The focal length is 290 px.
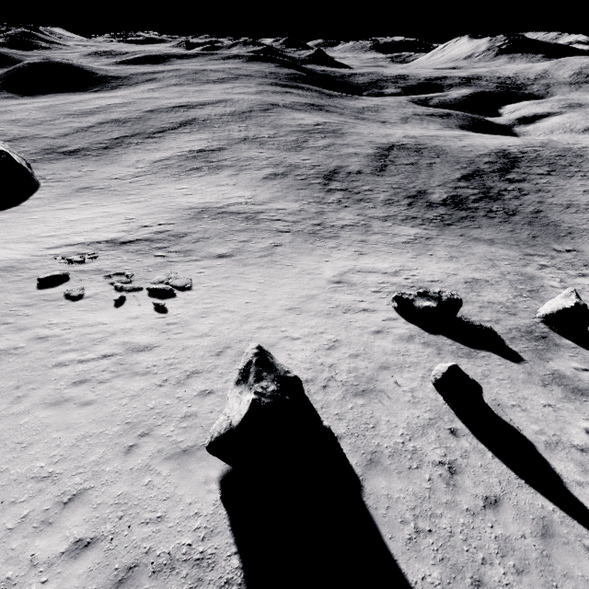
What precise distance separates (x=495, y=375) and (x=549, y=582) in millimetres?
7199

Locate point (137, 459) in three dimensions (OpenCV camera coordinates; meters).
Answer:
(-3.91, 4.12, 7.34)

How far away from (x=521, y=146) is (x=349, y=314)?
195ft

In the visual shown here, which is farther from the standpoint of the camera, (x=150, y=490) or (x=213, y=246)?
(x=213, y=246)

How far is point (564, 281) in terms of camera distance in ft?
78.2

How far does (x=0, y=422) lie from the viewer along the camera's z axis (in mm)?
7898

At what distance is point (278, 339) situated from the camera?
12352mm

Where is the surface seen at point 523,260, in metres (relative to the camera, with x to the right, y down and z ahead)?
(20.58, -3.02, 26.50)

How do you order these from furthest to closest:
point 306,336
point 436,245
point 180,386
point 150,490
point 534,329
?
point 436,245
point 534,329
point 306,336
point 180,386
point 150,490

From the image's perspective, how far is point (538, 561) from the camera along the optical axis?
639cm

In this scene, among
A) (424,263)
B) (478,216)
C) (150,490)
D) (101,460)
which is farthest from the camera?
(478,216)

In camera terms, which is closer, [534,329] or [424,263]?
[534,329]

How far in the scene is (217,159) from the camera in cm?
4519

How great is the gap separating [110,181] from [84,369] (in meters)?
39.2

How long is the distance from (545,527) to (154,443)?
9799mm

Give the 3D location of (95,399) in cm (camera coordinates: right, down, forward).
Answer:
(-593, 313, 876)

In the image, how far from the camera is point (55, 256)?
18391 millimetres

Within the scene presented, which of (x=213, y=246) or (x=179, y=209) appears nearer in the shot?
(x=213, y=246)

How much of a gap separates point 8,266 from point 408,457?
21.8 meters

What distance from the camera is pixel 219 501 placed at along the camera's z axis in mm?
6703

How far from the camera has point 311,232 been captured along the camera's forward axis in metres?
25.4

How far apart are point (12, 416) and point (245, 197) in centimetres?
2740

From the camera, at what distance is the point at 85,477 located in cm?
688
